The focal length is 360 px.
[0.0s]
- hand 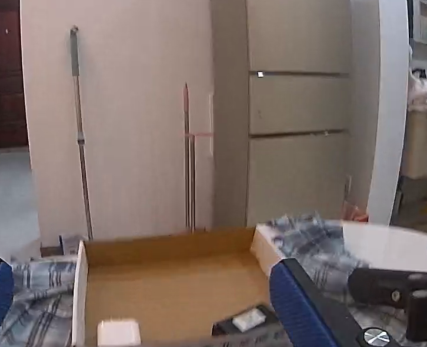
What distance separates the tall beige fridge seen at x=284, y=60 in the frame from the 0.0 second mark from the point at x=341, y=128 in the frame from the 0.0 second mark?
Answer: About 1.4 feet
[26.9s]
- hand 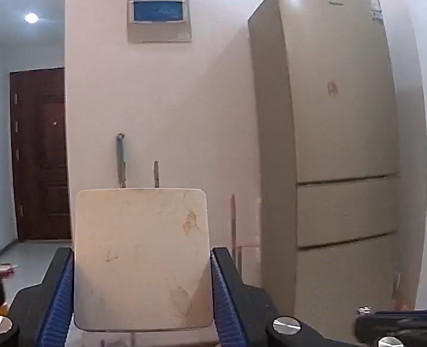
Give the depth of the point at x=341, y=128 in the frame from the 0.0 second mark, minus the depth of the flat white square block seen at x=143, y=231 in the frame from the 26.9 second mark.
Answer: 4.8 feet
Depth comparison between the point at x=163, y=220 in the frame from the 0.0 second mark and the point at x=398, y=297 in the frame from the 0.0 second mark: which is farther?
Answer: The point at x=163, y=220 in the frame from the 0.0 second mark
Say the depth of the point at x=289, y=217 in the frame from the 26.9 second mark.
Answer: About 4.8 feet
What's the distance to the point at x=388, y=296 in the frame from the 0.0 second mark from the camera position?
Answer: About 0.5 feet
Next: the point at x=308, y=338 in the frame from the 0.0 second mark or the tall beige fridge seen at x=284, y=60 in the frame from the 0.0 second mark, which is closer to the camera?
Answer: The point at x=308, y=338 in the frame from the 0.0 second mark
